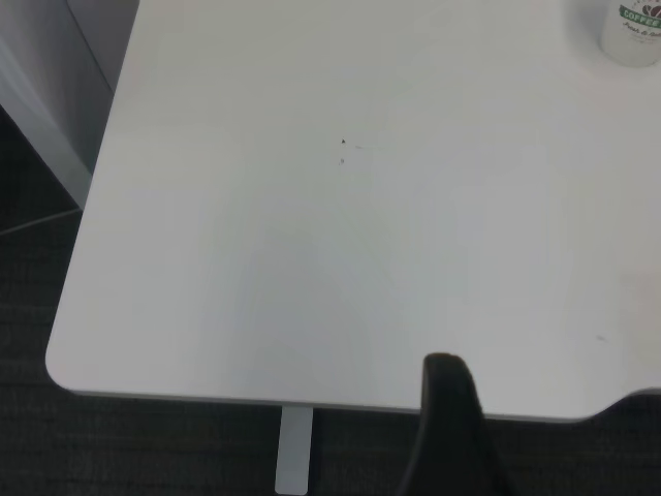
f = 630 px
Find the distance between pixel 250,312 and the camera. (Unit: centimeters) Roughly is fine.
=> Approx. 51 cm
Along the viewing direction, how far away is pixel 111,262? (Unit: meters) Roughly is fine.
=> Approx. 0.53 m
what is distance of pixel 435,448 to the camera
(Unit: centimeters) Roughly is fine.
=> Approx. 9 cm
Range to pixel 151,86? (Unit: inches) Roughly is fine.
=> Approx. 24 in
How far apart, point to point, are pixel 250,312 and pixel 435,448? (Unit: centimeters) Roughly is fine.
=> Approx. 42 cm
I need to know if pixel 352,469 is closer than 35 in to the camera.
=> No
